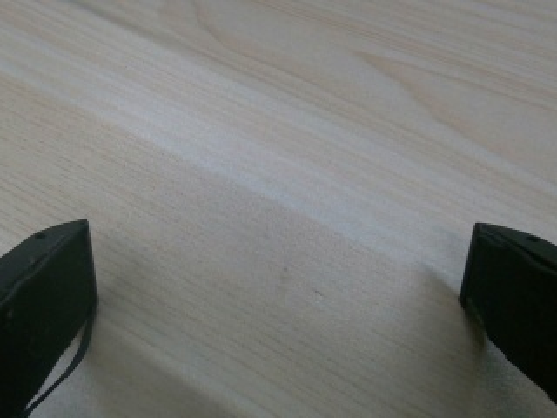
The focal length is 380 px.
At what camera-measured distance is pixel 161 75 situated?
0.130 metres

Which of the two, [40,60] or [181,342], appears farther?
[40,60]

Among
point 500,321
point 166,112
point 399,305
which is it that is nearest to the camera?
point 500,321

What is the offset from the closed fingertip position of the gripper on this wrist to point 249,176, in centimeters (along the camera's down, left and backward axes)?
(-1.6, 0.7, -0.2)

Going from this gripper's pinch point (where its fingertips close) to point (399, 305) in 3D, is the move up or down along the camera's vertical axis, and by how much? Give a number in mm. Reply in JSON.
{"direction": "down", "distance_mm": 18}

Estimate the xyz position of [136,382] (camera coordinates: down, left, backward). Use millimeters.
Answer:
(41, 33, -86)

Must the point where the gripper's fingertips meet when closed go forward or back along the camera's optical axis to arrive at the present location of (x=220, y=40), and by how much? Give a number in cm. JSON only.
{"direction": "forward", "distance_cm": 2.7}

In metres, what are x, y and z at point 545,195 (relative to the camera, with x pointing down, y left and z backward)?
(-0.004, -0.079, -0.120)

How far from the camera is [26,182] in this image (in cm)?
10.8

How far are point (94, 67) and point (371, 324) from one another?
12.4cm

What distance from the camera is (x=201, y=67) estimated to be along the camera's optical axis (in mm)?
134

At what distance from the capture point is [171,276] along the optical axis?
0.099 m

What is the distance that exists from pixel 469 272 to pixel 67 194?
10.9cm

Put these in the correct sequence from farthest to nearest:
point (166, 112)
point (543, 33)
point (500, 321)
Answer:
1. point (543, 33)
2. point (166, 112)
3. point (500, 321)

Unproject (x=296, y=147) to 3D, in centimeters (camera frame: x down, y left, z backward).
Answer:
(-2.0, -0.5, -12.1)

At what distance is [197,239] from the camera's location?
104 millimetres

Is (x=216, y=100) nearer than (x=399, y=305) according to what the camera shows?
No

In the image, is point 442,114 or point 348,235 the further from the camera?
point 442,114

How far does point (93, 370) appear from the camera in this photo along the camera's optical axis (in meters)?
0.087

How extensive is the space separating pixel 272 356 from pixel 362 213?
0.047 meters

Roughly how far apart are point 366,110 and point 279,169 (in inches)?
1.51

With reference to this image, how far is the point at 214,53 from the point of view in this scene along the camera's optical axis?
0.137 meters

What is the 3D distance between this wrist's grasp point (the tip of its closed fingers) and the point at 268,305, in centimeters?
2.4

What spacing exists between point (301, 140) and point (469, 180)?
0.052m

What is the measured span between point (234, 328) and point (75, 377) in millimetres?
39

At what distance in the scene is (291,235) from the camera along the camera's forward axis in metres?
0.107

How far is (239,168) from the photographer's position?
0.379ft
